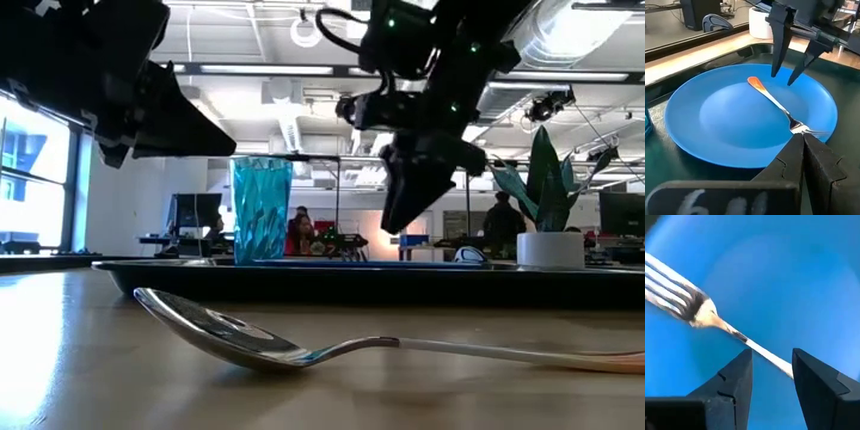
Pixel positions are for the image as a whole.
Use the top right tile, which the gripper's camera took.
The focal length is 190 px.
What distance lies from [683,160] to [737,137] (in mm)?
69

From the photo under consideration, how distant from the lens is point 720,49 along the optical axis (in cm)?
53.2

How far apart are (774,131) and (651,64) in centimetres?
33.1

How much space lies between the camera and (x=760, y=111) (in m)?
0.315

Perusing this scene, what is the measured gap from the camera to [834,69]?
1.388ft

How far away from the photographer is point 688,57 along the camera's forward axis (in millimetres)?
490

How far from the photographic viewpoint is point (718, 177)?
227 mm

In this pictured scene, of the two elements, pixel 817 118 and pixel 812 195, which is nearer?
pixel 812 195

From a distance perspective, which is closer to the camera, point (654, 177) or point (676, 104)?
point (654, 177)

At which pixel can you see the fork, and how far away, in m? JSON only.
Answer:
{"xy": [780, 109], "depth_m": 0.317}

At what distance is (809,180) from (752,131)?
19.4cm

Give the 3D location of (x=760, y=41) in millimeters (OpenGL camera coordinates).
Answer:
(24, 199, -591)

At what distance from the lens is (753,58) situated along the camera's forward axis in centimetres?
48.6

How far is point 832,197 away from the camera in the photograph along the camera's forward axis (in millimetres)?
57

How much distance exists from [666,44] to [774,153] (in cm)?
40.7

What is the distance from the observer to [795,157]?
0.236 feet

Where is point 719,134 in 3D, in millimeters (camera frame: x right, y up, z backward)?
(-42, -37, -273)

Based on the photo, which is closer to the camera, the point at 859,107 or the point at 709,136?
the point at 709,136
